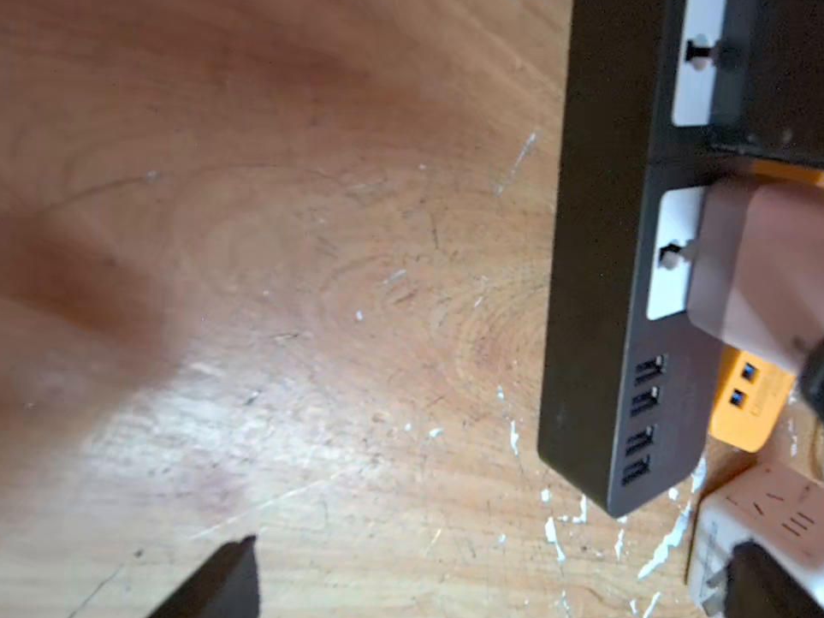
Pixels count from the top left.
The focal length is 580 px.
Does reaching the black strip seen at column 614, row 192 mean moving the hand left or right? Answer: right
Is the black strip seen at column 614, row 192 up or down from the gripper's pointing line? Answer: up
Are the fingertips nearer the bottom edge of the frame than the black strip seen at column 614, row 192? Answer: yes
